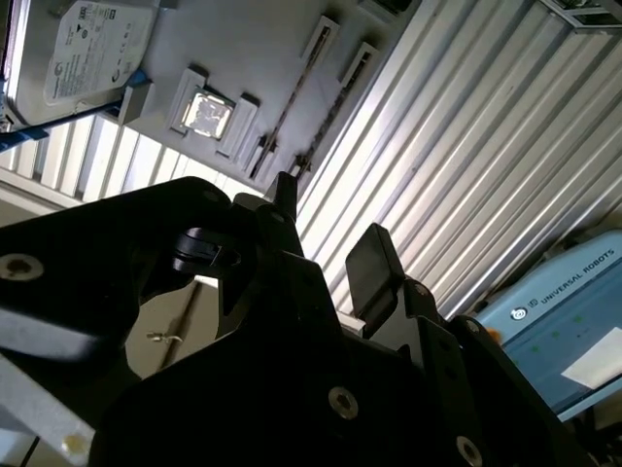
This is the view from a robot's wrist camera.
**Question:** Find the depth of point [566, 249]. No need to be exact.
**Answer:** around 38 cm

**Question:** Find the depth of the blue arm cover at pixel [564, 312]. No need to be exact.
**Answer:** around 40 cm

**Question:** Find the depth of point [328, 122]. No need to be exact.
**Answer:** around 34 cm

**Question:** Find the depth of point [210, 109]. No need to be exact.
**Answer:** around 33 cm

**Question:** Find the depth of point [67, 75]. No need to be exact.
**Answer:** around 22 cm

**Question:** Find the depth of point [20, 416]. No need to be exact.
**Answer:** around 6 cm

